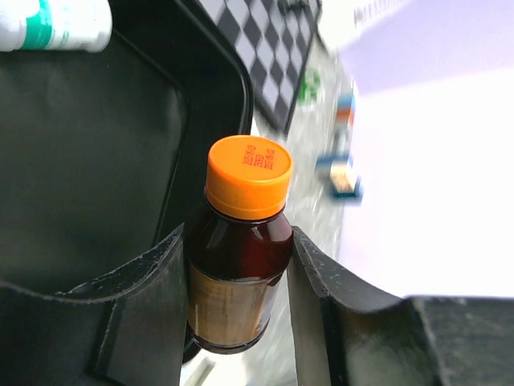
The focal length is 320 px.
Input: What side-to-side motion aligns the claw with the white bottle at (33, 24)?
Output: left 12.0 centimeters
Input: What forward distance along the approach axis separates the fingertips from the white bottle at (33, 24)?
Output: 10.2 centimeters
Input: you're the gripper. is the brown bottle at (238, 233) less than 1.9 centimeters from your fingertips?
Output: no
